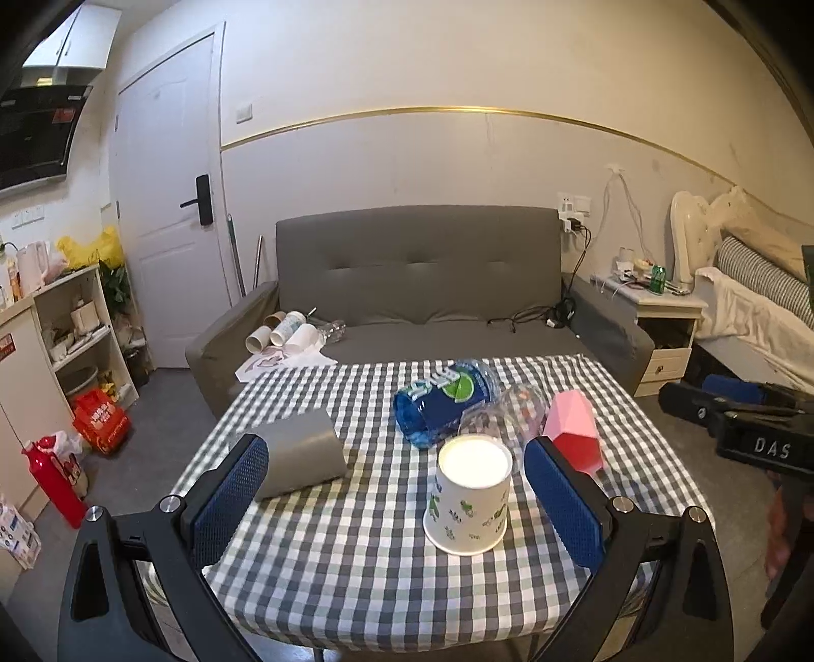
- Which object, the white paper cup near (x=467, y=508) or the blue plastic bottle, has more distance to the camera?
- The blue plastic bottle
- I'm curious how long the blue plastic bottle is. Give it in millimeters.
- 124 millimeters
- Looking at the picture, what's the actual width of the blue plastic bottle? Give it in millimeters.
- 59 millimeters
